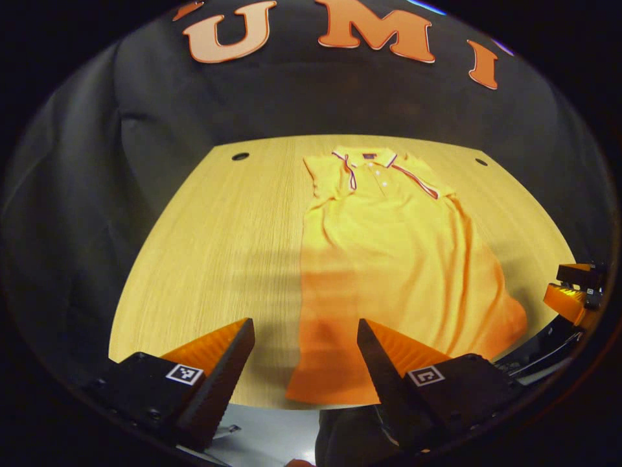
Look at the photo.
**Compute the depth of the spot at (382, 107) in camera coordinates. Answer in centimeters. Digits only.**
50.5

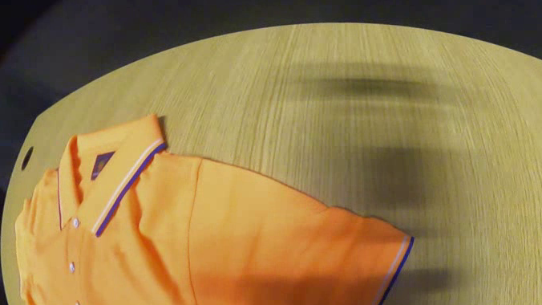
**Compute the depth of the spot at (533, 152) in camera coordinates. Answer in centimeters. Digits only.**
12.2

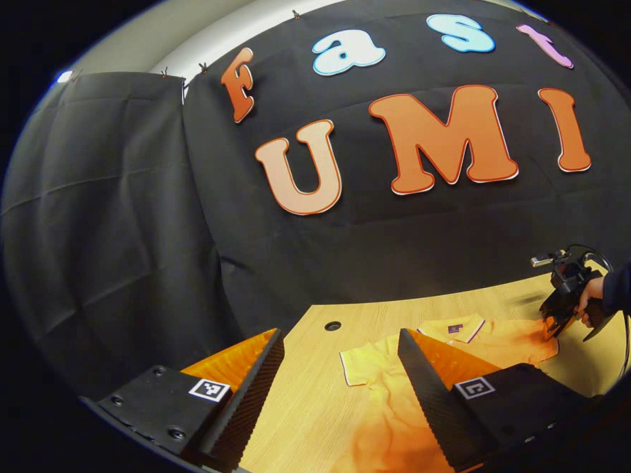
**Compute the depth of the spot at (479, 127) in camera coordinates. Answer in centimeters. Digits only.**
42.3

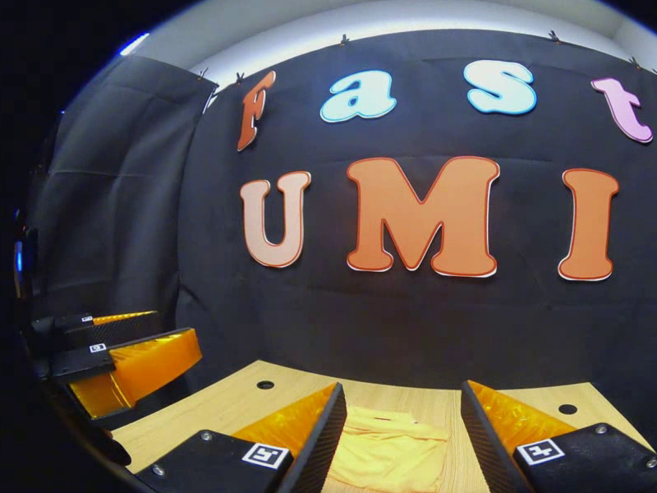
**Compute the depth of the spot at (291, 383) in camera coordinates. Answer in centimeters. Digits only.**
67.1

